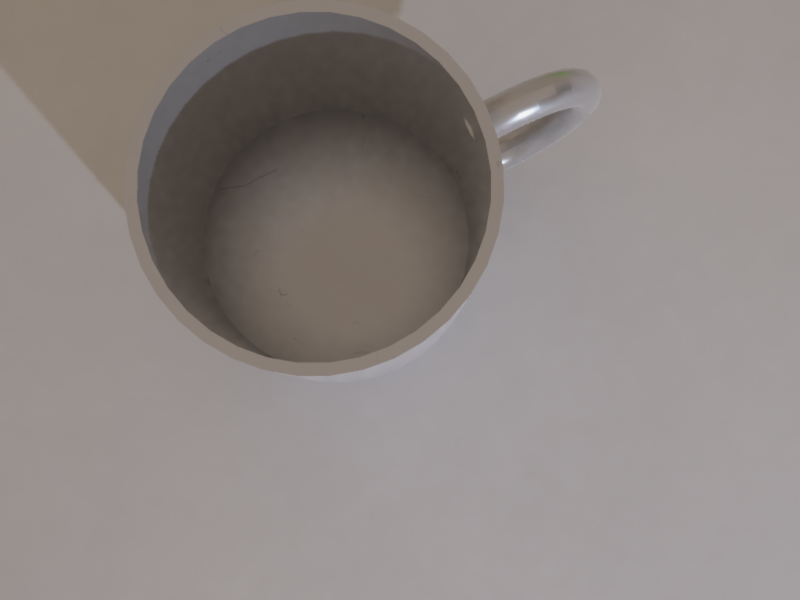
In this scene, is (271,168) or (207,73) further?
(271,168)

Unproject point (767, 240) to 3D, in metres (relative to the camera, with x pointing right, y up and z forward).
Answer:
(0.115, 0.019, 0.442)

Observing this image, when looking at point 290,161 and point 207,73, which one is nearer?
point 207,73

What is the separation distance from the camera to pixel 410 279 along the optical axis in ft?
1.433

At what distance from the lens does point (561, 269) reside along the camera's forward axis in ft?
1.447

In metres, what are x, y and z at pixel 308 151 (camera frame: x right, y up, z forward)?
(-0.028, 0.046, 0.440)

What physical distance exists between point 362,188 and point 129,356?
0.292ft

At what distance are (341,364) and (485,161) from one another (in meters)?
0.060

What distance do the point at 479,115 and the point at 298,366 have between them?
0.235 feet

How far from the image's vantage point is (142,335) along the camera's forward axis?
44.0 centimetres

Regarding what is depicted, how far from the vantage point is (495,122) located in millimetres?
345

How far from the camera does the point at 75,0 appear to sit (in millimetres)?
447

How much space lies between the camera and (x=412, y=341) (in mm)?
325

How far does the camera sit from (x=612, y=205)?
1.452 feet

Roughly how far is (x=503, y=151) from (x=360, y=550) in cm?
12.9

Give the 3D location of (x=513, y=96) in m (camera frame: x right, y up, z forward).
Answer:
(0.028, 0.049, 0.344)

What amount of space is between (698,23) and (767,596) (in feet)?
0.589

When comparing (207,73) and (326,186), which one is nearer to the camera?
(207,73)

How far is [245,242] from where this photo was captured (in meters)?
0.438

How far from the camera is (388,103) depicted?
1.364ft

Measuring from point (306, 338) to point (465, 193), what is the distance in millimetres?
67
